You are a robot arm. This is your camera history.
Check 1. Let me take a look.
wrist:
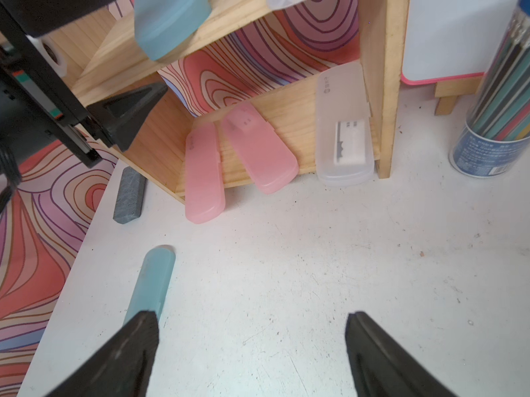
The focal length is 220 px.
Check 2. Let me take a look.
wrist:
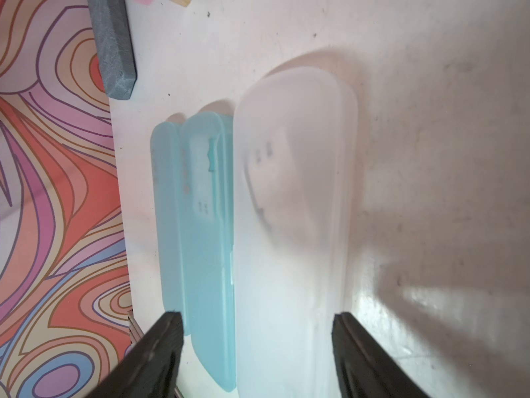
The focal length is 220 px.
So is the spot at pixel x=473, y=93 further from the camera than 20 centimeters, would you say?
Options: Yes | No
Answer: No
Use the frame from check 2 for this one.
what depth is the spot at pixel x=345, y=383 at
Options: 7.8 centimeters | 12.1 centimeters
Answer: 7.8 centimeters
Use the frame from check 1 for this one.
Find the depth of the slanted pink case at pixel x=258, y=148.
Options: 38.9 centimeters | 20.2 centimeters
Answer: 38.9 centimeters
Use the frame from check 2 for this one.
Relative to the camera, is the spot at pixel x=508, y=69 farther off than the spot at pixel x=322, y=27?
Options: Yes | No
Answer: No
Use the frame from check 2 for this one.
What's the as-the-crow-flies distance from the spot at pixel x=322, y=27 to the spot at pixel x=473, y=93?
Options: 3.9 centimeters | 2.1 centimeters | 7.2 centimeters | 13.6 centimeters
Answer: 7.2 centimeters
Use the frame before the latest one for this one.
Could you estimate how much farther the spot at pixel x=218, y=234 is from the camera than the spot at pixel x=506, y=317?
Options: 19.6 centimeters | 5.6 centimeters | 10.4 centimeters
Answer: 19.6 centimeters
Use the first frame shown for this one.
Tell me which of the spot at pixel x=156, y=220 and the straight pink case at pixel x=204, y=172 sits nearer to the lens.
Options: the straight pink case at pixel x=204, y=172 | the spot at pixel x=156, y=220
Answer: the straight pink case at pixel x=204, y=172
